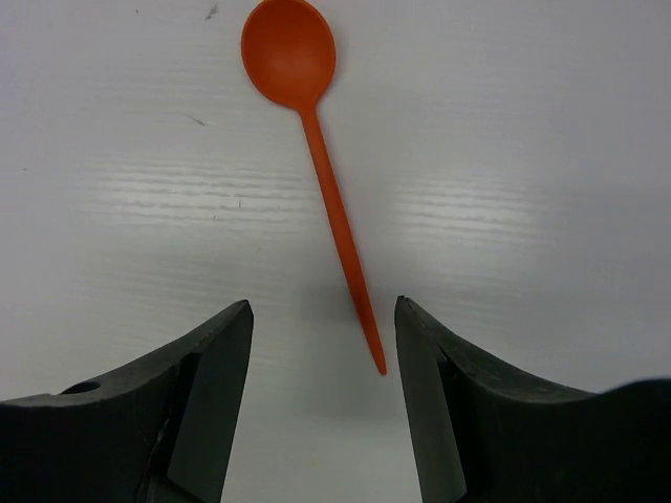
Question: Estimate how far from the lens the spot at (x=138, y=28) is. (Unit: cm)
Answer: 20.1 cm

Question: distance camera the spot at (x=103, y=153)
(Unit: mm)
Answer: 207 mm

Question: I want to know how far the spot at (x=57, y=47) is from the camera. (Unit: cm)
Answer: 20.4 cm

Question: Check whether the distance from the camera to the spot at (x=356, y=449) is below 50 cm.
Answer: yes

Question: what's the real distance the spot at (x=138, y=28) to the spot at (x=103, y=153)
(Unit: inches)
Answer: 2.5 in

